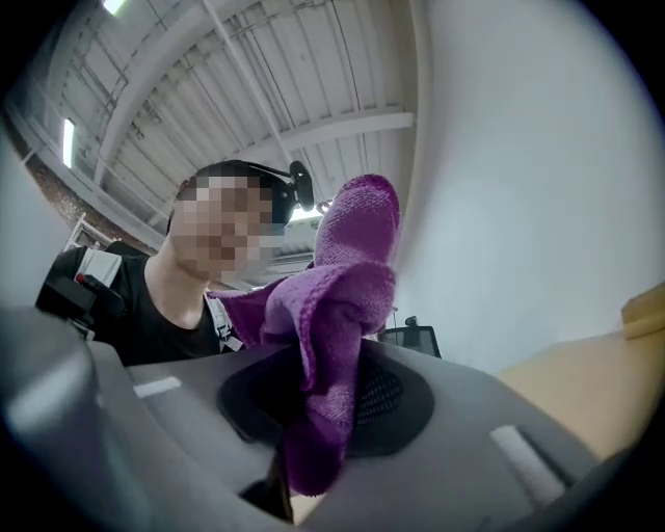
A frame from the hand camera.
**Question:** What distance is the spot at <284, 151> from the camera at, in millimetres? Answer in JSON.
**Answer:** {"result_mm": 1383}

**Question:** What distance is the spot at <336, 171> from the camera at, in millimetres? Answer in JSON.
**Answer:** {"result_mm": 2043}

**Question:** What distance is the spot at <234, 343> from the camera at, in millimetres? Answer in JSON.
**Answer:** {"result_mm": 307}

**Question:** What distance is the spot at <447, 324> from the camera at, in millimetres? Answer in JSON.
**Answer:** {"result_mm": 1567}

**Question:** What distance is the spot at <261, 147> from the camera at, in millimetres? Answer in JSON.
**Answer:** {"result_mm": 1482}

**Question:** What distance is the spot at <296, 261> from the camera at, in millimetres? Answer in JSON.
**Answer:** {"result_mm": 4045}

